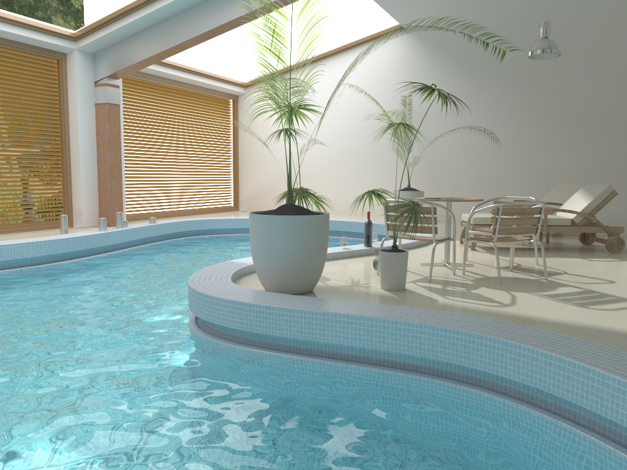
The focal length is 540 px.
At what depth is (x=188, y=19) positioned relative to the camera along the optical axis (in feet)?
28.4

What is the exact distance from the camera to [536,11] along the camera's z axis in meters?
11.0

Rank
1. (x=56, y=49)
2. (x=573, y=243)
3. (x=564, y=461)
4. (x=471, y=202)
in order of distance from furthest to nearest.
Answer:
(x=471, y=202)
(x=56, y=49)
(x=573, y=243)
(x=564, y=461)

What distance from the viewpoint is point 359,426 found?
2.63m

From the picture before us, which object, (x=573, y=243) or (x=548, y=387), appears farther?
(x=573, y=243)

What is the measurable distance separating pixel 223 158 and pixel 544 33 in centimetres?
816

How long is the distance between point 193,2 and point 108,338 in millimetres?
6281

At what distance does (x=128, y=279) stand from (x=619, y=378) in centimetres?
522

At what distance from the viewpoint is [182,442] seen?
246 cm

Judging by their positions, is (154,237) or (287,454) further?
(154,237)

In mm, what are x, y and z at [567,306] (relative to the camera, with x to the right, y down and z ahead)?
(1874, 530, 4000)

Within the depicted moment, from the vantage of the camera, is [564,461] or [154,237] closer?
[564,461]

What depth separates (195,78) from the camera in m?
12.2

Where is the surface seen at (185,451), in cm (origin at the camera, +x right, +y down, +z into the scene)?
(-56, 95, 238)

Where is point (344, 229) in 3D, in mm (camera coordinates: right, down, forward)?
(604, -102, 10599)

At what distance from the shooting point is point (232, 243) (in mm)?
9574

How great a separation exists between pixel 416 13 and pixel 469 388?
31.6 ft

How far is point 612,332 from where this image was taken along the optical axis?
3.34 m

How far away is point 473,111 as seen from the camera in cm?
1168

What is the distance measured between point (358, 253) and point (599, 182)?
685cm

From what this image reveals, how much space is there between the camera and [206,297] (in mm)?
3992

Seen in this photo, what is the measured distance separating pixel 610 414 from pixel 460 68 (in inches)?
411

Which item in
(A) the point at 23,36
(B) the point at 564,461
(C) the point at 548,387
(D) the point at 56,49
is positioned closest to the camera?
(B) the point at 564,461
